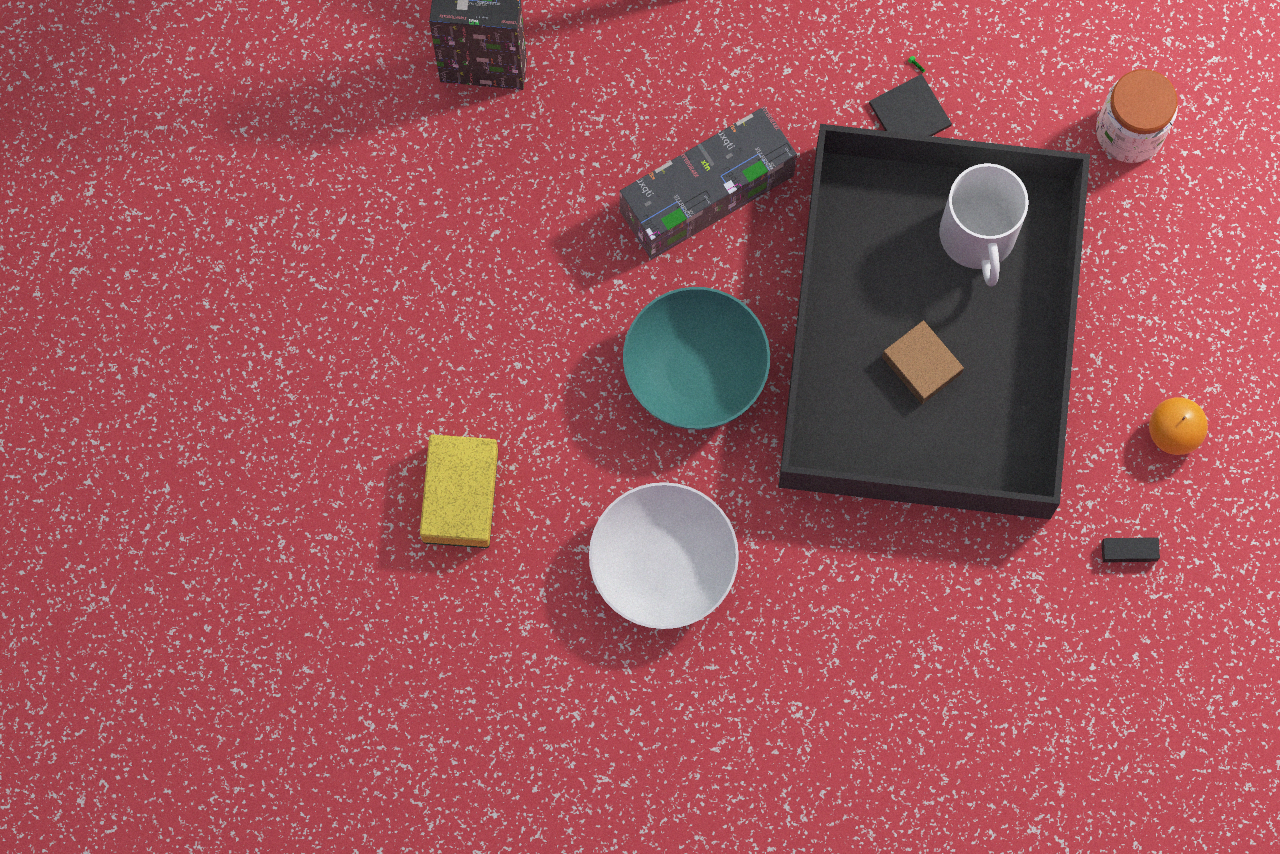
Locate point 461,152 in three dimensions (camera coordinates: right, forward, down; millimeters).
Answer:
(-202, 3306, -311)

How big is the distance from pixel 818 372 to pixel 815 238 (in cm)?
15.6

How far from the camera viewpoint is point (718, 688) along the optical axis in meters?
3.150

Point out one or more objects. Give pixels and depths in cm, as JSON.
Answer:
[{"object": "sponge", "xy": [459, 491], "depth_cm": 316.4}, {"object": "tile", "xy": [911, 109], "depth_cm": 331.0}]

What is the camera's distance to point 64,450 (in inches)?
126.67

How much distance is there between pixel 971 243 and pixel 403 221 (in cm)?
63.7

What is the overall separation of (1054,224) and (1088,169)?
8.7 cm

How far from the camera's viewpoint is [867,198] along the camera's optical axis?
10.788 feet

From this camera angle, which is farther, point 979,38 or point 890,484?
point 979,38

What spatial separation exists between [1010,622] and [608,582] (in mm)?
439

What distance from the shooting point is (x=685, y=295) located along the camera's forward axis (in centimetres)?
321.3

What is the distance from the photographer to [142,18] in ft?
10.981

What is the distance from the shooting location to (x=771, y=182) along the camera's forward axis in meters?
3.269

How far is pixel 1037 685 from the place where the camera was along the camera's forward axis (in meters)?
3.151

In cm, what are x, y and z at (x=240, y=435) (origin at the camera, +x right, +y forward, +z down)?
(-44.1, 322.2, 0.9)

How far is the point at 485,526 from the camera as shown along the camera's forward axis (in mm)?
3154
